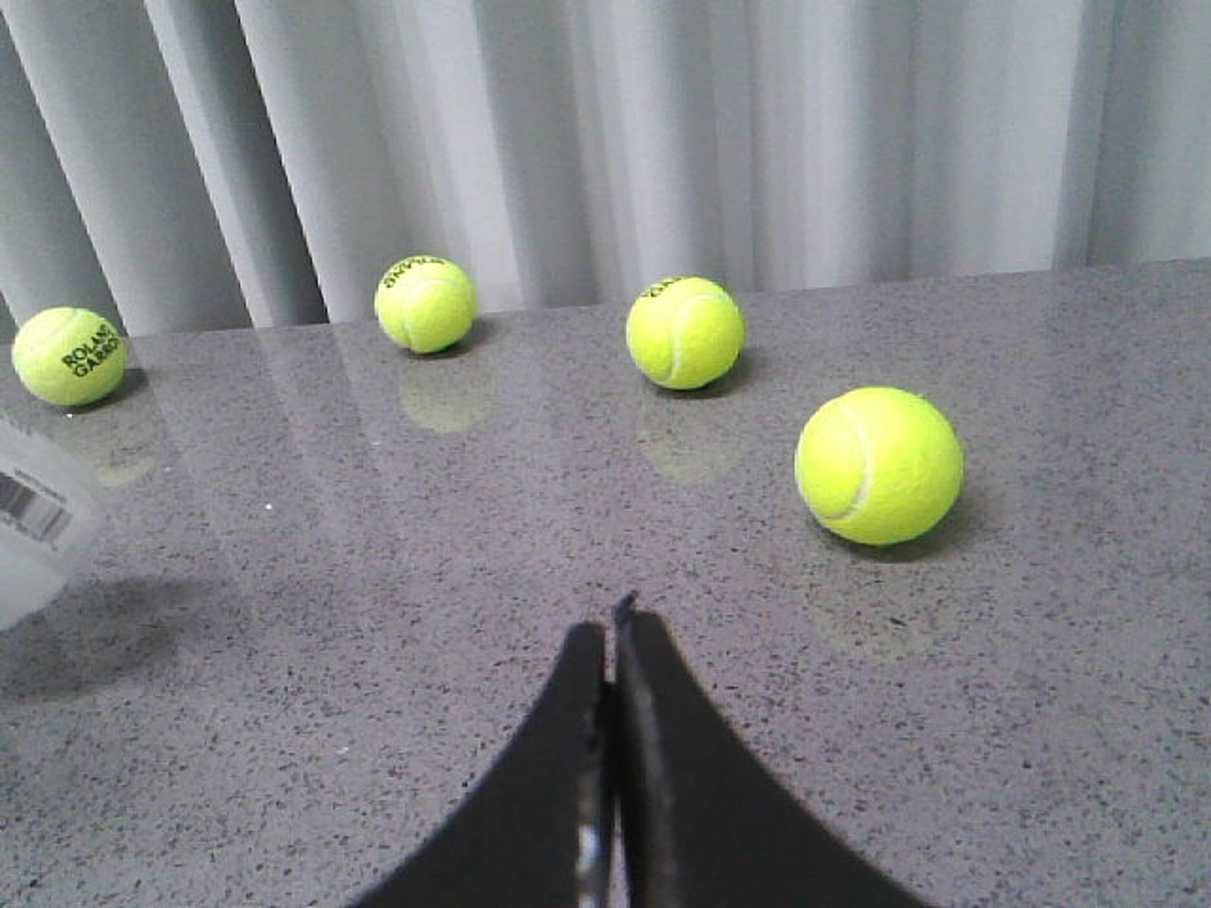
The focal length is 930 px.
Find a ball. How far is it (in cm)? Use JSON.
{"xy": [880, 453], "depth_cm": 36.7}
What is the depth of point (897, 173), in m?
0.647
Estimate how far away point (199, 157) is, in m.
0.695
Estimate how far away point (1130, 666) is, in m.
0.323
